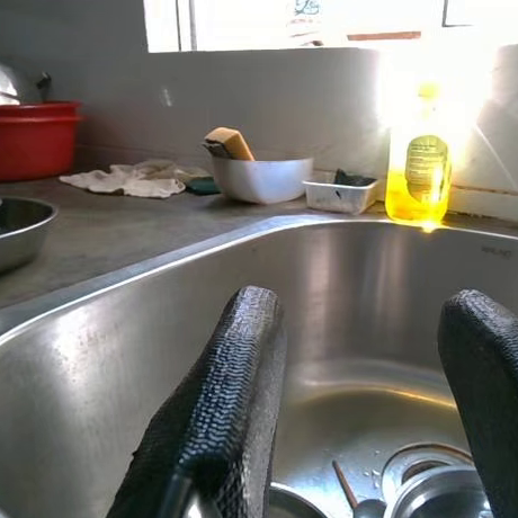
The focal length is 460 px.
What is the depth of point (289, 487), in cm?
39.6
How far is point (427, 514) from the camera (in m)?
0.353
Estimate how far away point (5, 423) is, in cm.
23.4
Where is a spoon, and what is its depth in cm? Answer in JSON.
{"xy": [369, 511], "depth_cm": 39.2}
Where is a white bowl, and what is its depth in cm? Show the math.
Location: (264, 182)
Endpoints: (215, 180), (306, 180)
Apparent size = 306 - 215 = 91 px
Physical size: about 11.4 cm
Distance from the camera = focal length * physical size / apparent size = 460 * 11.4 / 91 = 57.6 cm
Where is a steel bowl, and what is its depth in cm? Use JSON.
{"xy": [441, 503], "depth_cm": 36.0}
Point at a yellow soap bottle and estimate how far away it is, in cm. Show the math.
Location: (419, 160)
Endpoints: (415, 223), (427, 82)
Apparent size = sqrt((427 - 415)^2 + (223 - 82)^2) = 142 px
Physical size: about 14.8 cm
Distance from the camera = focal length * physical size / apparent size = 460 * 14.8 / 142 = 47.9 cm
